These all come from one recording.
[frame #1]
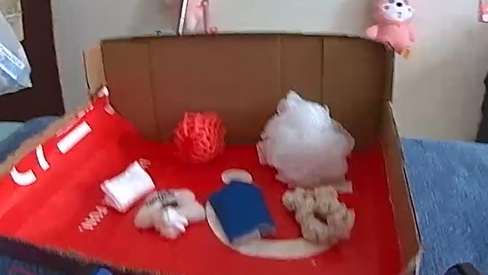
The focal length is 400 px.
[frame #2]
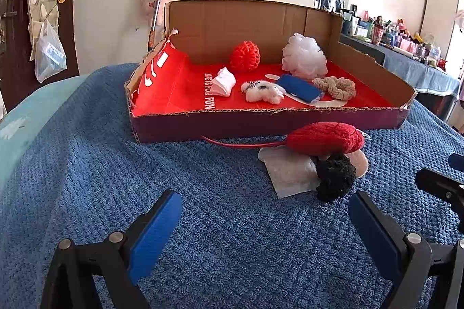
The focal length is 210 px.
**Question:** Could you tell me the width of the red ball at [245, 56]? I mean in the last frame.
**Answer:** My estimate is 2.0 in.

